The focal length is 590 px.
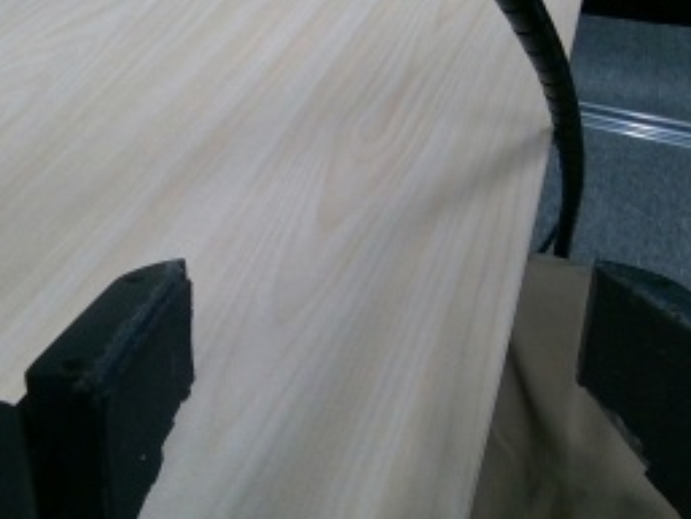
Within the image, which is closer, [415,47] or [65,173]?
[65,173]

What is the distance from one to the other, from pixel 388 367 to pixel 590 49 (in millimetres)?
1386

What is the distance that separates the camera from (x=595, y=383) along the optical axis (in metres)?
0.10

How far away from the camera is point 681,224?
990 mm

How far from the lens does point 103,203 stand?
218 millimetres

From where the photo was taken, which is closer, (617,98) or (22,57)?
(22,57)

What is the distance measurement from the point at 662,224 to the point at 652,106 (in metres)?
0.34

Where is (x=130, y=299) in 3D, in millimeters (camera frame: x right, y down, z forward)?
(-32, 6, 86)

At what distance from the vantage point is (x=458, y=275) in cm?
19.5

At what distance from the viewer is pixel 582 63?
1.31 metres

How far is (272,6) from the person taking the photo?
31.6cm

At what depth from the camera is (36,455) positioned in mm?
68

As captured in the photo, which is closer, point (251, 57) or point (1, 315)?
point (1, 315)

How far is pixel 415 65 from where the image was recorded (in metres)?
0.28

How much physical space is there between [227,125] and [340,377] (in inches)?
5.12

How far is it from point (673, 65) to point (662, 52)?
0.172ft

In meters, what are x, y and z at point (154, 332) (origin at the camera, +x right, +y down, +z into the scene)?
(-0.027, 0.010, 0.083)

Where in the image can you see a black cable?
[552, 100]
